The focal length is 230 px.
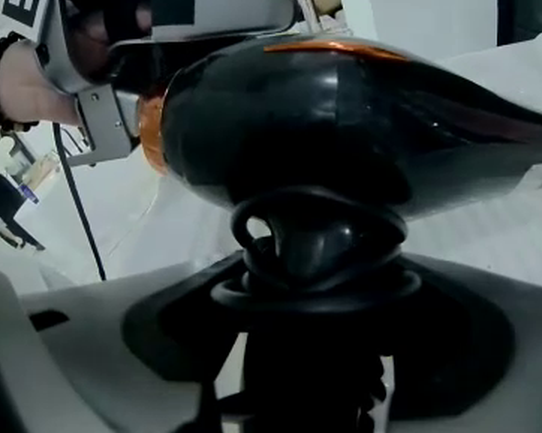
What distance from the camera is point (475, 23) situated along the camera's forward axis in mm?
181

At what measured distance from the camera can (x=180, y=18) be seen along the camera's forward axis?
7.9cm

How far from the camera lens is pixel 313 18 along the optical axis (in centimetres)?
48.3

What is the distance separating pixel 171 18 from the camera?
79 millimetres

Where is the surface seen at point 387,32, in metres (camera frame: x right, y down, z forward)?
(0.167, -0.264, 0.229)

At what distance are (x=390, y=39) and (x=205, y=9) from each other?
312 mm

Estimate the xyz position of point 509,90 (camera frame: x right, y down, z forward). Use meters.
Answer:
(0.212, -0.096, 0.111)

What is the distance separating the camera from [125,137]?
0.434 ft

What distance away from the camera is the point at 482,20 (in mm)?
173

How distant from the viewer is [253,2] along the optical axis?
0.077 metres

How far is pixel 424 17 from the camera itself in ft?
0.649

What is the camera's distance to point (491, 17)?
163 millimetres

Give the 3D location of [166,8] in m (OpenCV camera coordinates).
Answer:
(-0.055, -0.092, 0.075)
